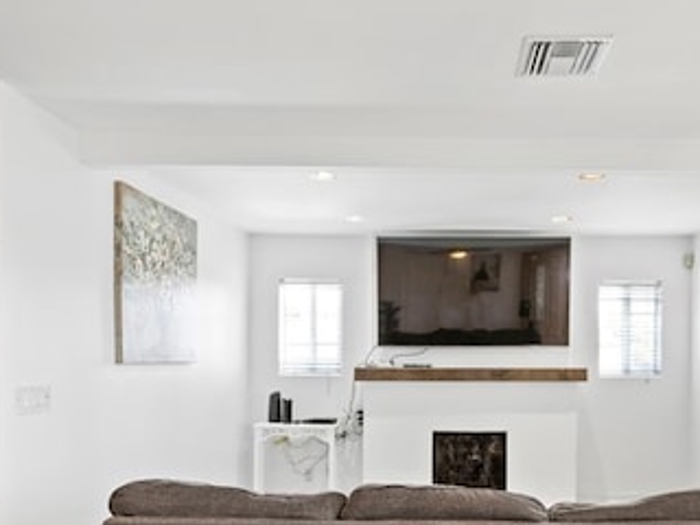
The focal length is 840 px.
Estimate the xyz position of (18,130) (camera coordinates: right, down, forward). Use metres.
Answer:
(-1.34, -0.53, 3.72)

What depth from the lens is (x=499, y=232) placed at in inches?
274

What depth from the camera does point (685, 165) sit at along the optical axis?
3892 millimetres

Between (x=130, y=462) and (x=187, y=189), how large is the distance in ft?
5.84

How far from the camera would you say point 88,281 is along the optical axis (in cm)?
427

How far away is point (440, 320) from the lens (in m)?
6.98

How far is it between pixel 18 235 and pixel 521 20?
223 centimetres

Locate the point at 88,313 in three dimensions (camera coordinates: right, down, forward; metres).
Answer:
(-1.25, 0.26, 4.25)

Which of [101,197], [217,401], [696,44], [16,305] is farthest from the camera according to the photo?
[217,401]

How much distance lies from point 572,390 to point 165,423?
9.38ft

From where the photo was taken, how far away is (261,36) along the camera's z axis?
295 cm

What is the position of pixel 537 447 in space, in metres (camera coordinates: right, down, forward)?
(1.37, 1.36, 5.98)

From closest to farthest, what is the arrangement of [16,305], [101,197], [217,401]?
[16,305] < [101,197] < [217,401]

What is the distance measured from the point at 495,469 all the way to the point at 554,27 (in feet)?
13.2

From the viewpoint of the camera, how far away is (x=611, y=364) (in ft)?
23.0

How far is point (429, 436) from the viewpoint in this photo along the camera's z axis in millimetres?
6105

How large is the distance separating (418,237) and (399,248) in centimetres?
19

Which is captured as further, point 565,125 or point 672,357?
point 672,357

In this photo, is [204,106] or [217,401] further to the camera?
[217,401]

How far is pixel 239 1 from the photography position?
2690mm

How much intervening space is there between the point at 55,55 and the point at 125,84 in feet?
1.06

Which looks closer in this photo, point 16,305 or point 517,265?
point 16,305

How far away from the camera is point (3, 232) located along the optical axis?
3575mm
